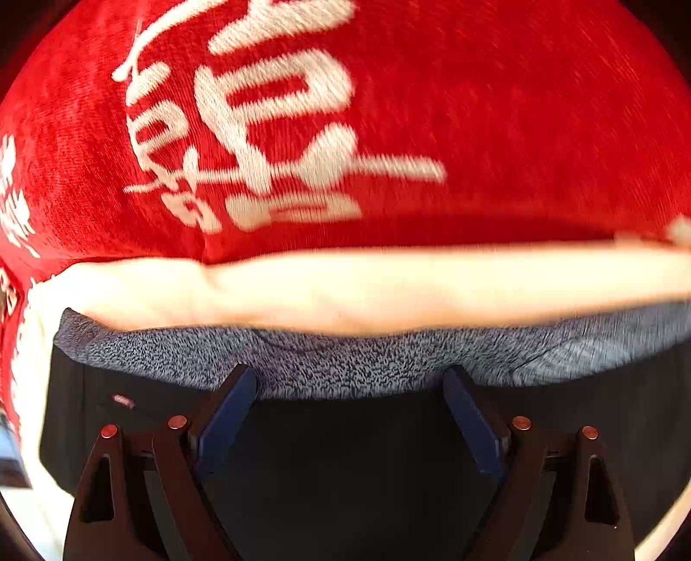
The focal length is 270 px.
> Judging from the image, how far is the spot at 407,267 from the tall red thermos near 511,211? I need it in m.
Tall red thermos not visible.
> Depth to the cream sheet near 346,285, please. I need it in m.
0.127 meters.
> Give the pixel coordinates of the pants.
354,436
> Locate a grey marled waistband and estimate the distance from the camera (m).
346,358, 0.122 meters
